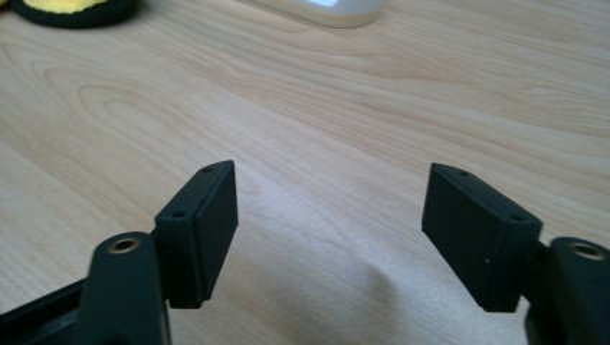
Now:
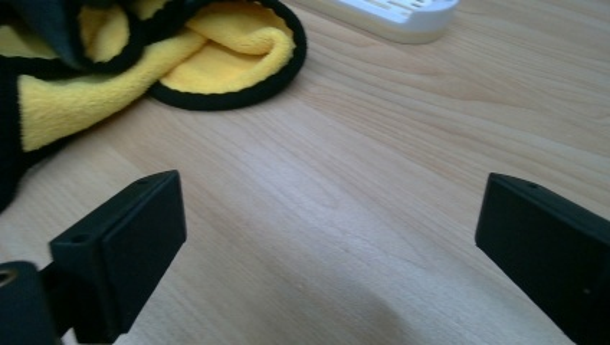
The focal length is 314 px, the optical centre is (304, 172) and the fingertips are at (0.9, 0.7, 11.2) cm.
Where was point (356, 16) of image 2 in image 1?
[287, 3]
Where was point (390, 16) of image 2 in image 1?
[320, 1]
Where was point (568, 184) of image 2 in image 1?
[497, 153]
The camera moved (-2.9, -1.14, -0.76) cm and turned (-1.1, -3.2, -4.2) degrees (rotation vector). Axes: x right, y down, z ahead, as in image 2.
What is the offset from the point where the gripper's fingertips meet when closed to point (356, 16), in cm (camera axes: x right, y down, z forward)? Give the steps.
Match in image 1: (287, 3)
Lens distortion: small
Without the rotation = (287, 3) rotated by (1.1, 3.2, 4.2) degrees = (317, -5)
Parallax in x = 317 - 356 = -39 px
Pixels from centre = 317 - 304 = 13 px
Depth = (focal length * move right - pixels from centre * move ahead) / parallax = (314 * (-2.9) - 13 * (-0.76)) / (-39) = (-910.6 - (-9.88)) / (-39) = -900.72 / (-39) = 23.1 cm
Right of the camera = (x - centre x) * depth / focal length = (356 - 304) * 23.1 / 314 = 3.8 cm
Down from the camera = (y - centre y) * depth / focal length = (16 - 172) * 23.1 / 314 = -11.5 cm
Offset = (right, down, depth) - fingertips = (3.8, -11.5, 23.1) - (0.9, 0.7, 11.2) = (2.9, -12.2, 11.9) cm
If I closed now, would that point be between the fingertips? no
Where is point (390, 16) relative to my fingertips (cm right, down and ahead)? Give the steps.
Match in image 1: (320, 1)
Lens distortion: small
Without the rotation = (320, 1) rotated by (1.1, 3.2, 4.2) degrees = (351, -6)
Parallax in x = 351 - 390 = -39 px
Pixels from centre = 351 - 304 = 47 px
Depth = (focal length * move right - pixels from centre * move ahead) / parallax = (314 * (-2.9) - 47 * (-0.76)) / (-39) = (-910.6 - (-35.72)) / (-39) = -874.88 / (-39) = 22.4 cm
Right of the camera = (x - centre x) * depth / focal length = (390 - 304) * 22.4 / 314 = 6.1 cm
Down from the camera = (y - centre y) * depth / focal length = (16 - 172) * 22.4 / 314 = -11.1 cm
Offset = (right, down, depth) - fingertips = (6.1, -11.1, 22.4) - (0.9, 0.7, 11.2) = (5.2, -11.8, 11.2) cm
If I closed now, would that point be between the fingertips? no
